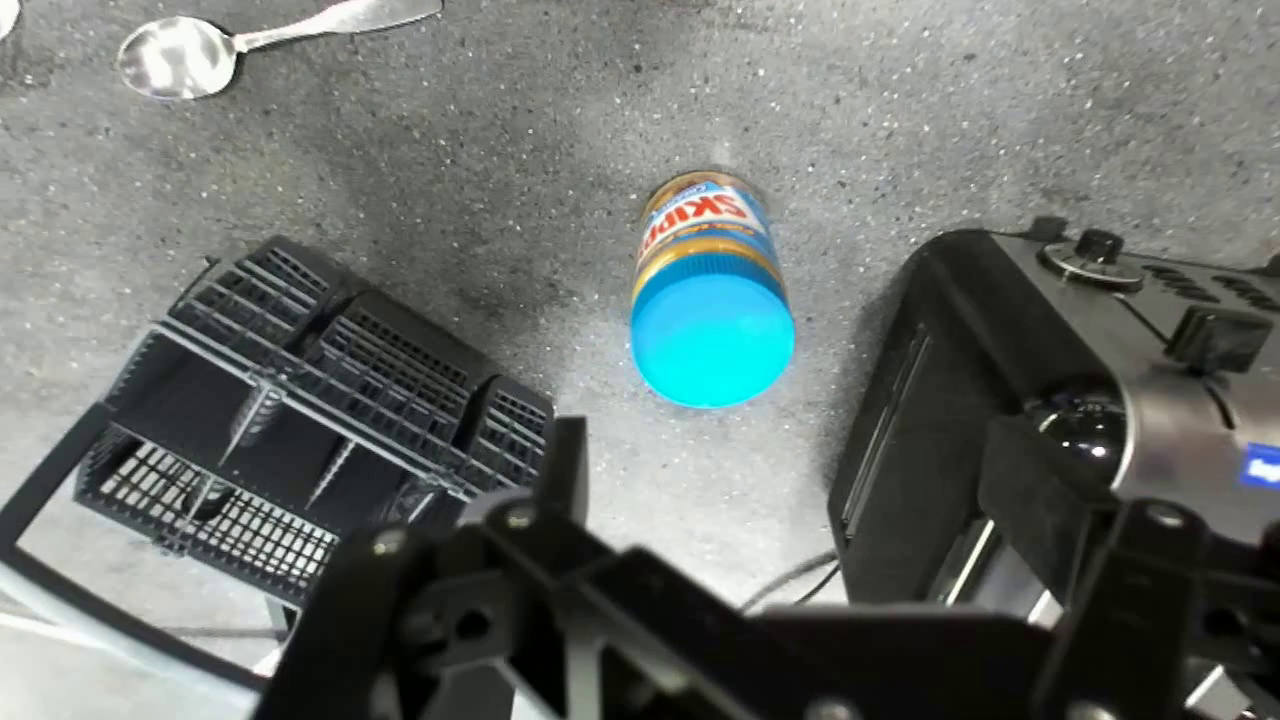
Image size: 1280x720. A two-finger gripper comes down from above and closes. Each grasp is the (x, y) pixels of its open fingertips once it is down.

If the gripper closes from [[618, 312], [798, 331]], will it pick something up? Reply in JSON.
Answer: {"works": true}

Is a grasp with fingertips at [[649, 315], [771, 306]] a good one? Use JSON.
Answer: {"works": false, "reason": "too_narrow"}

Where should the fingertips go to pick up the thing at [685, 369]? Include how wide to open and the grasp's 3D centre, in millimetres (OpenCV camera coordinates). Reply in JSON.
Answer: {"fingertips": [[614, 318], [808, 301]], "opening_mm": 90, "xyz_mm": [30, -24, 340]}

